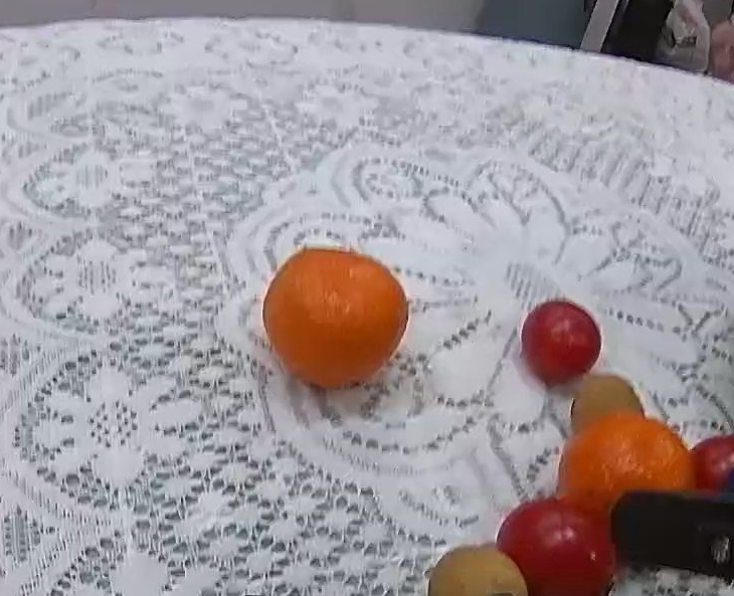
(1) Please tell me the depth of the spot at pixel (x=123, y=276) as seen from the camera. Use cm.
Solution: Approximately 27.7 cm.
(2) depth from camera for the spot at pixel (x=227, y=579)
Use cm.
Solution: I'd estimate 19.0 cm.
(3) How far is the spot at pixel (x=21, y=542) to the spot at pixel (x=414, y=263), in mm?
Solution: I get 193 mm.
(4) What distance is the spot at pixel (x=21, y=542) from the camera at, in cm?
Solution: 18.5 cm from the camera.
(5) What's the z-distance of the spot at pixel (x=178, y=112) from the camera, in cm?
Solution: Around 38.7 cm.
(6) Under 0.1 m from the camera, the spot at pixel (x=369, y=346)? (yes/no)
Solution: No
